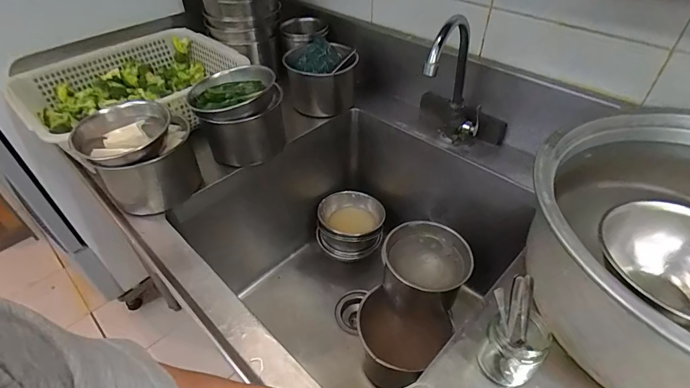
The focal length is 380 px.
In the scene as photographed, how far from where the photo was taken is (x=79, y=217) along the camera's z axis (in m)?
1.014

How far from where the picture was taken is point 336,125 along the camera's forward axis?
92.7cm

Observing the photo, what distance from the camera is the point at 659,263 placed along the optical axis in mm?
414

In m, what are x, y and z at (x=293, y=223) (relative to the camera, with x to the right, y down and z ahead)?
(-0.132, 0.075, 0.992)

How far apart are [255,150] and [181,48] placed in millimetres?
368

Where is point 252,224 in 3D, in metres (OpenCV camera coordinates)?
(-0.209, 0.069, 0.865)

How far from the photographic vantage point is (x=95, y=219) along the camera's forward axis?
3.384 ft

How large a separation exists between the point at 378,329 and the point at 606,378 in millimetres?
459

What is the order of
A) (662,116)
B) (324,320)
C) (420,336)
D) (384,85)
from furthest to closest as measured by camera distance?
(384,85) → (324,320) → (420,336) → (662,116)

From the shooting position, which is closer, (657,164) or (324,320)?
(657,164)

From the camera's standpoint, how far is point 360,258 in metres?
1.003

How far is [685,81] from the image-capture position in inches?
29.89

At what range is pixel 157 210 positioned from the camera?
67.0 centimetres

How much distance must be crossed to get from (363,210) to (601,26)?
0.611 m

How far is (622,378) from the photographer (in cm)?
42.4

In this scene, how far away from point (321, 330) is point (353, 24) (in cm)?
73.7

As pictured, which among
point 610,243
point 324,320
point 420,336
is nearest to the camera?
point 610,243

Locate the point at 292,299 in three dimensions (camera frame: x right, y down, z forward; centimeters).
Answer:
(-12.9, 25.9, 94.6)

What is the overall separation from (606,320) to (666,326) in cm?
7.4

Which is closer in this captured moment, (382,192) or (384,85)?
(384,85)

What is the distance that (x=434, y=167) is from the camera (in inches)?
40.32

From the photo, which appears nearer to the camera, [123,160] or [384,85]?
[123,160]

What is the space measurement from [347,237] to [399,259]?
0.178 metres
